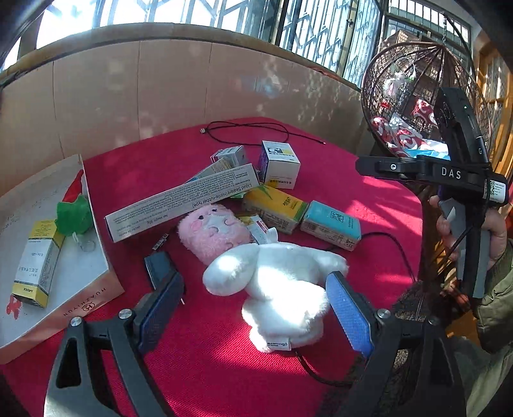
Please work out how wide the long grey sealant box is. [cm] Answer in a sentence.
The physical width of the long grey sealant box comes out to 2.8 cm.
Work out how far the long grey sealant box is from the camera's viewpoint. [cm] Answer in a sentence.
The long grey sealant box lies at roughly 18.6 cm from the camera.
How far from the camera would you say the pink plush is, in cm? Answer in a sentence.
The camera sees the pink plush at a depth of 17.2 cm.
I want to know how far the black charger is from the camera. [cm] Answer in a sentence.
In camera coordinates, the black charger has a depth of 15.9 cm.
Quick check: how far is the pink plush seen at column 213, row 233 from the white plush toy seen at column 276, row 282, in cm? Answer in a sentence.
A straight line from the pink plush to the white plush toy would be 7.4 cm long.
